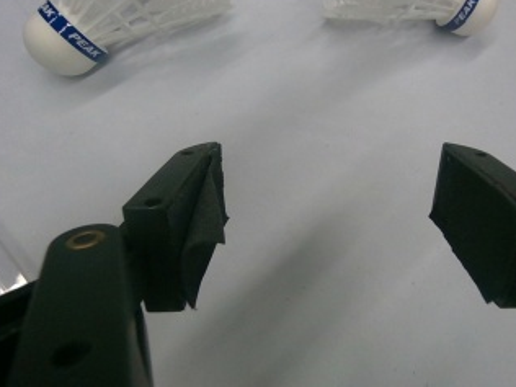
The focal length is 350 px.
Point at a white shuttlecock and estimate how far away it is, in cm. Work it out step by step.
Position in the image: (462, 13)
Opposite edges: (325, 15), (492, 15)
Span in the image = 492 - 325 = 167 px
True span ≈ 8.0 cm
Distance from the camera = focal length * true span / span in the image = 350 * 8.0 / 167 = 16.8 cm
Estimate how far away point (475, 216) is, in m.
0.088
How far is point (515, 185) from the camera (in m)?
0.081
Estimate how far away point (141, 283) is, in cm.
7.1
